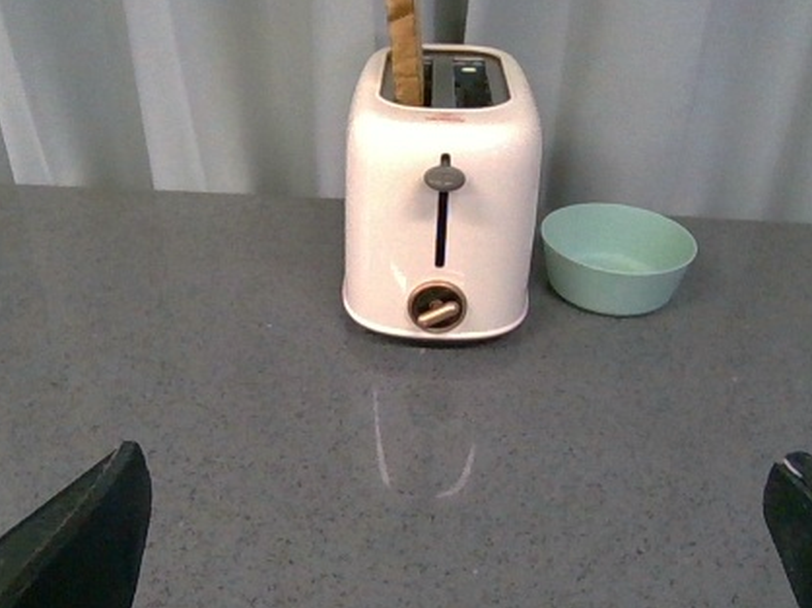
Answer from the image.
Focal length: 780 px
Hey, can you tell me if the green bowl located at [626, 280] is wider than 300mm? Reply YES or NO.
NO
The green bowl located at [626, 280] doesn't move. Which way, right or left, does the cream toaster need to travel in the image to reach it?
right
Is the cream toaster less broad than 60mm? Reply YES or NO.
NO
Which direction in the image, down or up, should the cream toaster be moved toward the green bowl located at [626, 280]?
down
